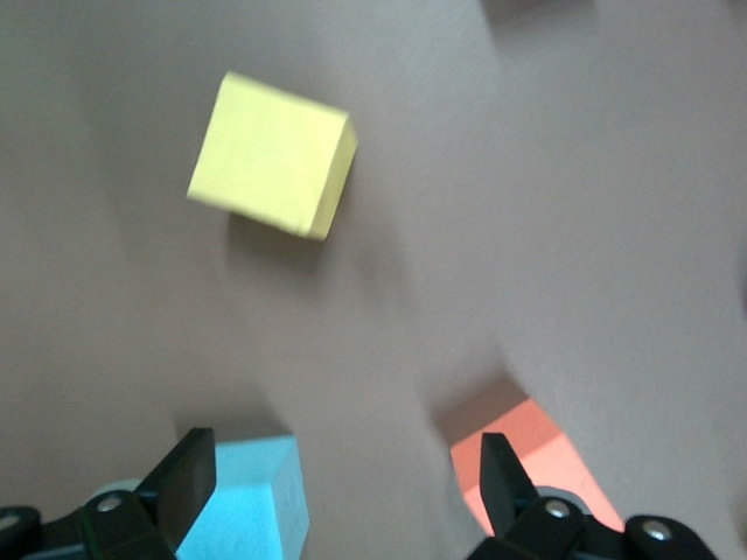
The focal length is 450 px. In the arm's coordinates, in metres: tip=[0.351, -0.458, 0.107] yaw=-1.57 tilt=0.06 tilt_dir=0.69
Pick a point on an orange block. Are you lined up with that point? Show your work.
Orange block: at (530, 454)
Spot straight below the gripper: (367, 377)
Error right in the image ≈ 0.083 m
Error up in the image ≈ -0.025 m
Image right, in the arm's axes = (cos(yaw), sin(yaw)) = (cos(-1.57), sin(-1.57)) = (0.001, -1.000)
Image up, in the arm's axes = (-sin(yaw), cos(yaw)) = (1.000, 0.001)
Move = error right × image right + error up × image up = 0.083 × (0.001, -1.000) + (-0.025) × (1.000, 0.001) = (-0.025, -0.083) m
New position = tip + move = (0.351, -0.458) + (-0.025, -0.083) = (0.326, -0.541) m
Distance to move = √((-0.025)² + (-0.083)²) = 0.087 m
Lined up (within 0.02 m)? 0.087 ≥ 0.02, so no
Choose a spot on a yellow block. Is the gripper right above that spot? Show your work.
Yellow block: at (273, 153)
Spot straight below the gripper: (367, 377)
Error right in the image ≈ -0.039 m
Error up in the image ≈ 0.124 m
Image right, in the arm's axes = (cos(yaw), sin(yaw)) = (cos(-1.57), sin(-1.57)) = (0.001, -1.000)
Image up, in the arm's axes = (-sin(yaw), cos(yaw)) = (1.000, 0.001)
Move = error right × image right + error up × image up = -0.039 × (0.001, -1.000) + 0.124 × (1.000, 0.001) = (0.124, 0.039) m
New position = tip + move = (0.351, -0.458) + (0.124, 0.039) = (0.475, -0.419) m
Distance to move = √(0.124² + 0.039²) = 0.130 m
Lined up (within 0.02 m)? 0.130 ≥ 0.02, so no
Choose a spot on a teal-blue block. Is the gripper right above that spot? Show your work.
Teal-blue block: at (252, 495)
Spot straight below the gripper: (367, 377)
Error right in the image ≈ -0.054 m
Error up in the image ≈ -0.042 m
Image right, in the arm's axes = (cos(yaw), sin(yaw)) = (cos(-1.57), sin(-1.57)) = (0.001, -1.000)
Image up, in the arm's axes = (-sin(yaw), cos(yaw)) = (1.000, 0.001)
Move = error right × image right + error up × image up = -0.054 × (0.001, -1.000) + (-0.042) × (1.000, 0.001) = (-0.042, 0.054) m
New position = tip + move = (0.351, -0.458) + (-0.042, 0.054) = (0.309, -0.404) m
Distance to move = √((-0.042)² + 0.054²) = 0.068 m
Lined up (within 0.02 m)? 0.068 ≥ 0.02, so no
